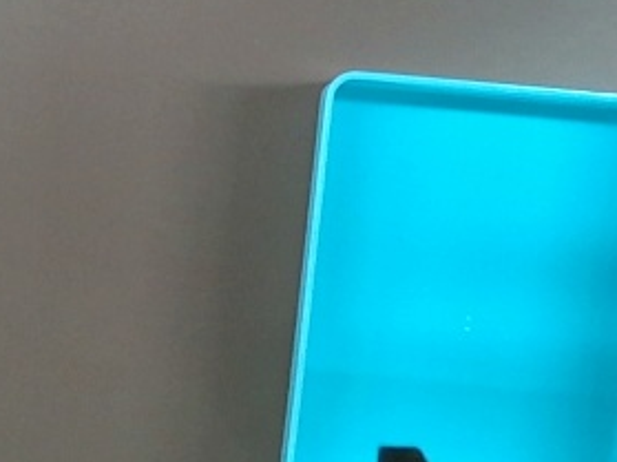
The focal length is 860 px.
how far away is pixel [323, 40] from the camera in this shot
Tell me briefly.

It's about 54.0cm away.

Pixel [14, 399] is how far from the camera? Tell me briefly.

Maybe 57.3cm.

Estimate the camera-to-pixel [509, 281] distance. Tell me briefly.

The depth is 58.9cm.

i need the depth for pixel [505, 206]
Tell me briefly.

Approximately 57.7cm.

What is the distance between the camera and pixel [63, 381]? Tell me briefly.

It's 57.4cm away.

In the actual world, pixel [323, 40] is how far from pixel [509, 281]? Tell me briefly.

approx 20.0cm

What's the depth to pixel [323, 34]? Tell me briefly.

The camera is 53.9cm from pixel [323, 34].

